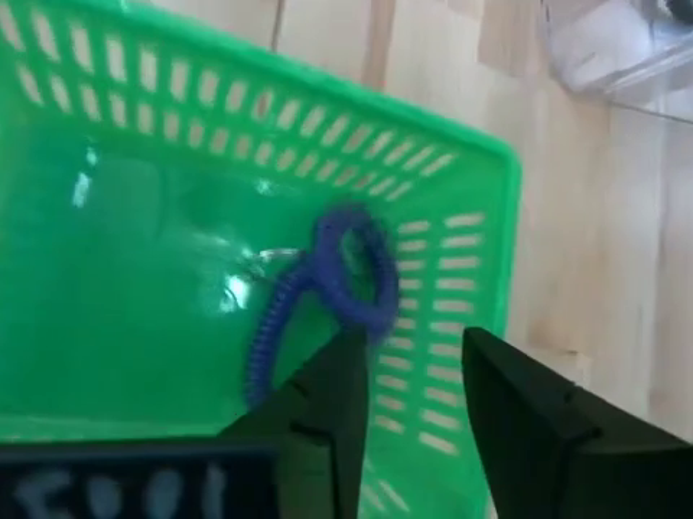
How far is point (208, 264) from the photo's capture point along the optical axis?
15.8 centimetres

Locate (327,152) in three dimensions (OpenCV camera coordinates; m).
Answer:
(-0.006, -0.033, 0.147)

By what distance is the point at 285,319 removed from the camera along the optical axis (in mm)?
156

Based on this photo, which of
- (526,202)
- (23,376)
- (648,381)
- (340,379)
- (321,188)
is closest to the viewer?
(340,379)

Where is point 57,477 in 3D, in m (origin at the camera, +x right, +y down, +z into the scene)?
(-0.022, 0.017, 0.038)

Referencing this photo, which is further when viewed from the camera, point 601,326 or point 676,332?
point 676,332

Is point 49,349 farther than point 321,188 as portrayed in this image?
No

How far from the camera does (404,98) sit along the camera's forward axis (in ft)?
0.633

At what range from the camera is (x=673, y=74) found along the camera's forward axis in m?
0.263

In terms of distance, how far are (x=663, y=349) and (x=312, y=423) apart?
0.254 metres

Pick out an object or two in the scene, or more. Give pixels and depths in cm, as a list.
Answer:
- purple spring keychain (332, 289): 16.0 cm

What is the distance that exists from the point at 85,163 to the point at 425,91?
13.0cm

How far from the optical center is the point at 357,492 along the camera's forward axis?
3.44 inches

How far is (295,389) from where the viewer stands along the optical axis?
0.073 meters

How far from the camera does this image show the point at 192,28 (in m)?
0.105

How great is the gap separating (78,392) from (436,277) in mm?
114

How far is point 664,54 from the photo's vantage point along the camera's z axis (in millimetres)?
261

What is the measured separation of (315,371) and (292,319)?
0.086 meters
